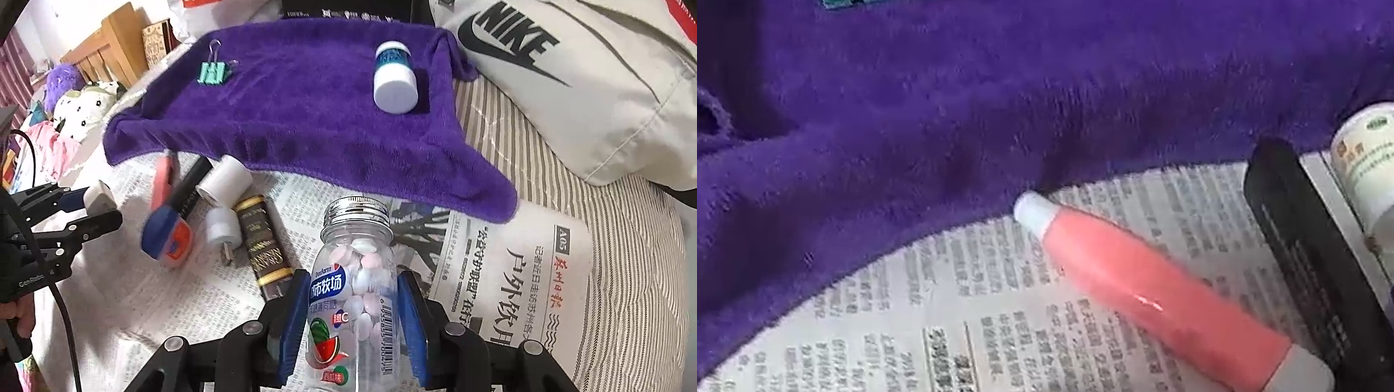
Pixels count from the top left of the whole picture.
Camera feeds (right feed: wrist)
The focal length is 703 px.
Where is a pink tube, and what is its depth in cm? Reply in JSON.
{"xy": [1168, 307], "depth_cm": 15.6}
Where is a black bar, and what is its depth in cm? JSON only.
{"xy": [1327, 284], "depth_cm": 15.3}
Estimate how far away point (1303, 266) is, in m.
0.160
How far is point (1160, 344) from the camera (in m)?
0.162
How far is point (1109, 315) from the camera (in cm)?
16.6
